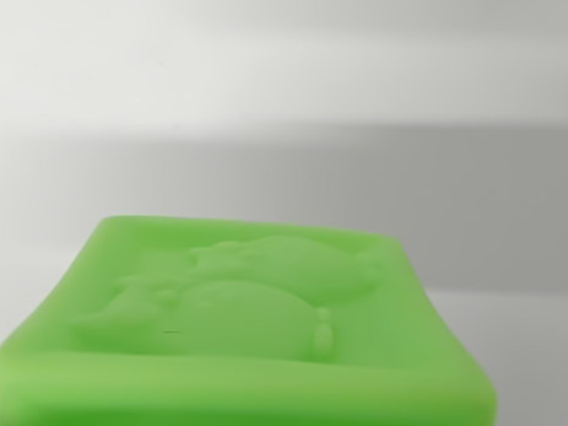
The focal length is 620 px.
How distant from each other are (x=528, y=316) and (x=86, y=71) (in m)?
0.17

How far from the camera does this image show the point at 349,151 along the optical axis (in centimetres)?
20.5

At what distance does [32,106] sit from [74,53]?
0.073 ft

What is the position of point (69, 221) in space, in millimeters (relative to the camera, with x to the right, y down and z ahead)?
(-73, 3, 208)

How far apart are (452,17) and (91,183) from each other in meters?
0.13

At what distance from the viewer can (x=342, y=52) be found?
0.644ft

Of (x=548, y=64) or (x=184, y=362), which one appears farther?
(x=548, y=64)

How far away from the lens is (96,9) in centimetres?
19.0

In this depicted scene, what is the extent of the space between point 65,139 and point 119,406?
0.15 meters

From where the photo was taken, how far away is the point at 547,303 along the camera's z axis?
223 mm

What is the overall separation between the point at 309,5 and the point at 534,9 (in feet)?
0.22

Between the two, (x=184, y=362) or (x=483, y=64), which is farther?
(x=483, y=64)

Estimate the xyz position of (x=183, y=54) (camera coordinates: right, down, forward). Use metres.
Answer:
(-0.032, -0.050, 0.195)

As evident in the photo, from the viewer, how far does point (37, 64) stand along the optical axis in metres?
0.19

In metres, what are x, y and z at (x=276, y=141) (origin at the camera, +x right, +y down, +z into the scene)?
(-0.002, -0.023, 0.203)

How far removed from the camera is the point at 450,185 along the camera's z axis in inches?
8.25

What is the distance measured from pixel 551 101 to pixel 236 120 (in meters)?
0.10

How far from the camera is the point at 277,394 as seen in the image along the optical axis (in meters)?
0.07

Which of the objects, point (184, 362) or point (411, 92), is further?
point (411, 92)

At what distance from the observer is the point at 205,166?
20.5 centimetres

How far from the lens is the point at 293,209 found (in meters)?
0.21
